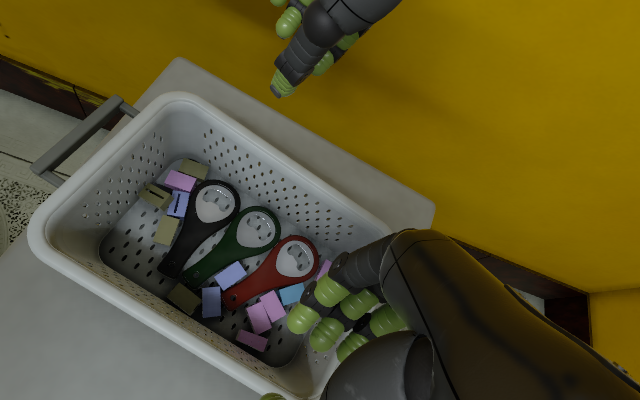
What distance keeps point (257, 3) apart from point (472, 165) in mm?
421

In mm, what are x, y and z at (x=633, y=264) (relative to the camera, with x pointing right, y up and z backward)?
(676, -139, -773)

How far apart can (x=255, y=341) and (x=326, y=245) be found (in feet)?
0.399

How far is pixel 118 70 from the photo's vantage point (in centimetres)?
63.0

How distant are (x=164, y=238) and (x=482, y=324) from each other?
0.308 metres

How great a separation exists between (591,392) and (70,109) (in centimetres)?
95.9

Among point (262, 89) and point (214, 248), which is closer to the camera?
point (214, 248)

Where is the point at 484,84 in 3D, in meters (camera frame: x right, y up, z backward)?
(0.211, 0.148, -0.460)

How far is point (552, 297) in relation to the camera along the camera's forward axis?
3.437ft

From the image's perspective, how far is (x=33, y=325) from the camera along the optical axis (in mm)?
289

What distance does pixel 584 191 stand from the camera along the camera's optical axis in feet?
1.962

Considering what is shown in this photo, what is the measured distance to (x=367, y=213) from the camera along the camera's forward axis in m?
0.329

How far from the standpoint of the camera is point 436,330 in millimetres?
90

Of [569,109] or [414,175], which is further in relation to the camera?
[414,175]

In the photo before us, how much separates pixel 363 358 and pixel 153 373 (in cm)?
27.8

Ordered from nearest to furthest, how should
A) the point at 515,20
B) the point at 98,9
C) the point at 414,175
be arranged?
1. the point at 515,20
2. the point at 98,9
3. the point at 414,175

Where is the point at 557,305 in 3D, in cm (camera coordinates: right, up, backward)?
(68.6, -30.5, -103.5)

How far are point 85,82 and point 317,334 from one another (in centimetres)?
73.4

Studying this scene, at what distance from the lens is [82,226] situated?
0.286 metres

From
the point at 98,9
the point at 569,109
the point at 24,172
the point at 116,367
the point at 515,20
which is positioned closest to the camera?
the point at 116,367

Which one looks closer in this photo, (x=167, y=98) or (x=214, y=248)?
(x=167, y=98)

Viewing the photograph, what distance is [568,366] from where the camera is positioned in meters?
0.068

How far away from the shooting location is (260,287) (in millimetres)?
348
